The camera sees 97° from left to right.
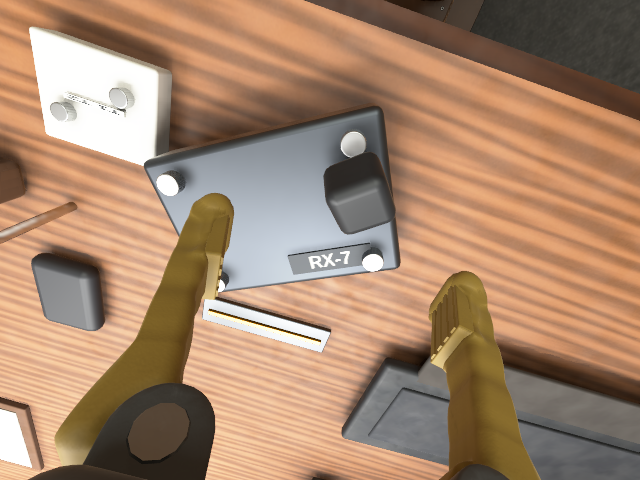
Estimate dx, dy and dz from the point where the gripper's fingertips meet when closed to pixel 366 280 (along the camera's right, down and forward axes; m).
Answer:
(0.056, 0.048, 0.259)

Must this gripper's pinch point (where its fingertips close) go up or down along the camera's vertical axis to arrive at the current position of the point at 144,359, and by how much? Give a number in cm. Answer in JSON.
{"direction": "down", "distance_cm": 1.7}

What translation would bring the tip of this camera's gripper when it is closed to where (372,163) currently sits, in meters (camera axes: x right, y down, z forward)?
(0.032, -0.067, 0.084)

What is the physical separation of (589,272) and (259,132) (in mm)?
431

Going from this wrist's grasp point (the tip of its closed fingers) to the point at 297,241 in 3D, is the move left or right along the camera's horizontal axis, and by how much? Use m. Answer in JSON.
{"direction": "left", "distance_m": 0.033}

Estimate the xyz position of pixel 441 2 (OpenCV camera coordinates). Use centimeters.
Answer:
(29.0, -56.7, 67.8)

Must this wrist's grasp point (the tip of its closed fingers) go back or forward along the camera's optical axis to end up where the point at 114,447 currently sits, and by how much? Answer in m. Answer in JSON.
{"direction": "back", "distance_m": 0.091}

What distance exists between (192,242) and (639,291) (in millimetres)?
531

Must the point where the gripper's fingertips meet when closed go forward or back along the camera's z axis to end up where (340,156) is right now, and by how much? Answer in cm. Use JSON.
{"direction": "forward", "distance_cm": 12.3}

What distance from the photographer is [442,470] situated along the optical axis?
0.61m

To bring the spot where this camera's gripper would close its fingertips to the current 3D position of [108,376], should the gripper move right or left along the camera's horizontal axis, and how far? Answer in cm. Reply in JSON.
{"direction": "left", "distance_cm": 4.9}

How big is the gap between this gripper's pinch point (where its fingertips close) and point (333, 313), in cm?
31.1

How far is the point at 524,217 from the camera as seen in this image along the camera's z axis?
33.2 cm

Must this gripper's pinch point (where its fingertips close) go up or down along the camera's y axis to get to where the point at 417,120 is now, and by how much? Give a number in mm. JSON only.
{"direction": "up", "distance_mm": 132}

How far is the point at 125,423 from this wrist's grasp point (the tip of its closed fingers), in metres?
0.10

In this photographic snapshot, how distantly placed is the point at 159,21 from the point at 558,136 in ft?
1.35

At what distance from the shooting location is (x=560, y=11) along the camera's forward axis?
2.669 feet

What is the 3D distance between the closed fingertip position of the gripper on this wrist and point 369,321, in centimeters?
32.3

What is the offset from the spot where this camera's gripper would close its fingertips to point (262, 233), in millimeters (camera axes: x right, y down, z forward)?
(-70, -15, 169)

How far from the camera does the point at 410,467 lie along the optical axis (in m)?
0.62
